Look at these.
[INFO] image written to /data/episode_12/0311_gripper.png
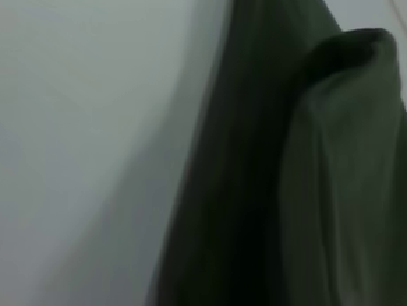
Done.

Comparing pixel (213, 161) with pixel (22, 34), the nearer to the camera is pixel (22, 34).
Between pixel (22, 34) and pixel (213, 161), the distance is 7.4 cm.
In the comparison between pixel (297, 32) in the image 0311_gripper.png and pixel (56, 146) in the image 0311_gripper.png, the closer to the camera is pixel (56, 146) in the image 0311_gripper.png.
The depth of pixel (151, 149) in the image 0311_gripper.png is 21.2 cm.
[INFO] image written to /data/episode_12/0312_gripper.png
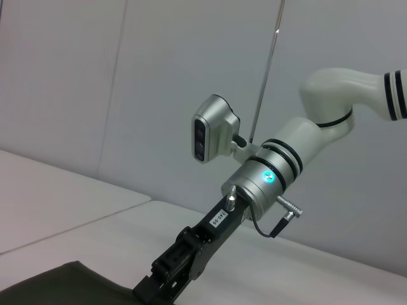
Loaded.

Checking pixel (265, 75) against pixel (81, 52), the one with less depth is pixel (265, 75).
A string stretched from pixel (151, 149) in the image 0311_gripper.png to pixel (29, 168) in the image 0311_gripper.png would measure 4.6 cm.
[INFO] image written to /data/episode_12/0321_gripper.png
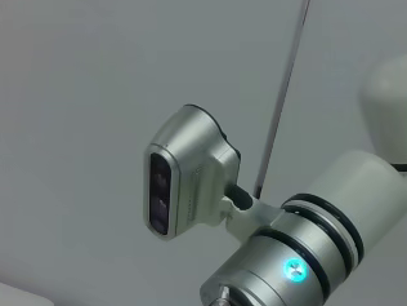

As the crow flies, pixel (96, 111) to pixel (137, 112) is 5.3 cm.
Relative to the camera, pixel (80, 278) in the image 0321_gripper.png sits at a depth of 93.4 cm.
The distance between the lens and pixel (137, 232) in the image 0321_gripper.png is 91.6 cm.
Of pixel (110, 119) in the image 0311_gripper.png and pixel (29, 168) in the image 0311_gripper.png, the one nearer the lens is pixel (29, 168) in the image 0311_gripper.png.
